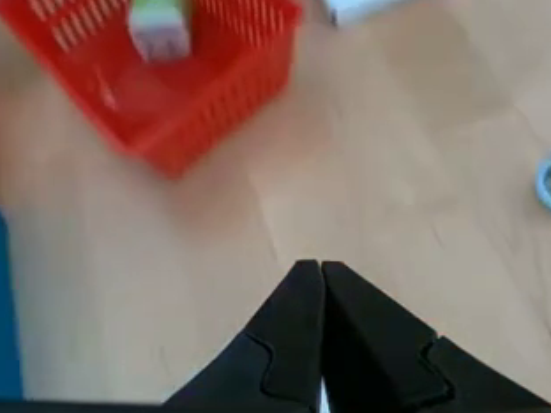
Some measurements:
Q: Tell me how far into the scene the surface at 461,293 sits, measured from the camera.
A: 26.0 cm
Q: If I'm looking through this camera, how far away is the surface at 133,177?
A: 31.5 cm
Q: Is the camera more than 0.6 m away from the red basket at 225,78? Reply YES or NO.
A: NO
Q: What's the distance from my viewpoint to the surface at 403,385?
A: 6.2 cm
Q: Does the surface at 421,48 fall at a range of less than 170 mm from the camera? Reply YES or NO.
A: NO
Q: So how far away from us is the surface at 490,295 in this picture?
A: 25.8 cm
